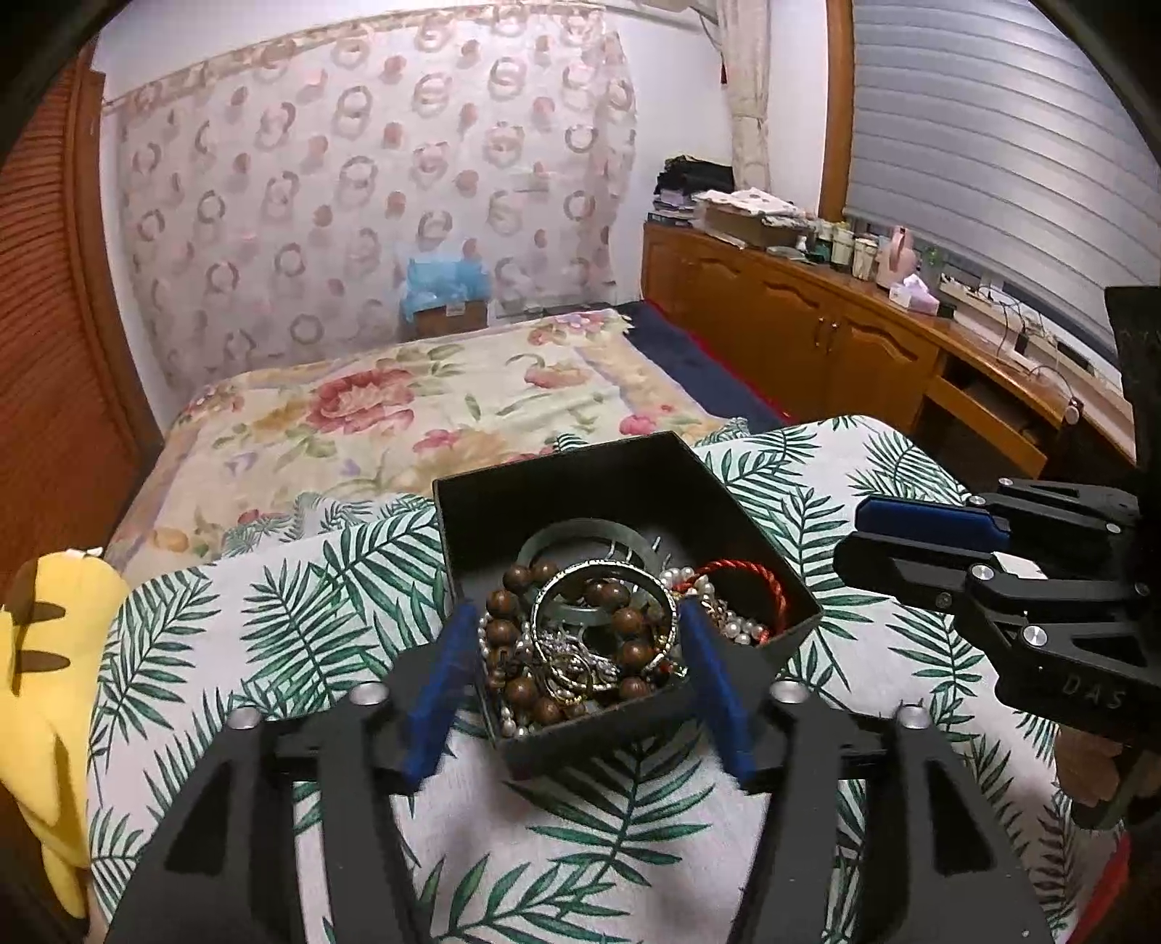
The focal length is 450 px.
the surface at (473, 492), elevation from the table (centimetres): 4.7
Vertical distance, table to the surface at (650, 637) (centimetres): 2.6
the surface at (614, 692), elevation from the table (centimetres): 2.0
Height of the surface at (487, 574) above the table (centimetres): 0.0
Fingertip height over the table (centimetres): 7.5
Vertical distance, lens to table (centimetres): 18.9
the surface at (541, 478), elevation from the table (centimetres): 4.5
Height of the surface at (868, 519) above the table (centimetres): 9.0
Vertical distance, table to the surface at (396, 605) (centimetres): 0.0
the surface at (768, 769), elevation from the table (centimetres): 11.3
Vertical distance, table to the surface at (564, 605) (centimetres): 2.0
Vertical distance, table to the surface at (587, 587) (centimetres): 2.5
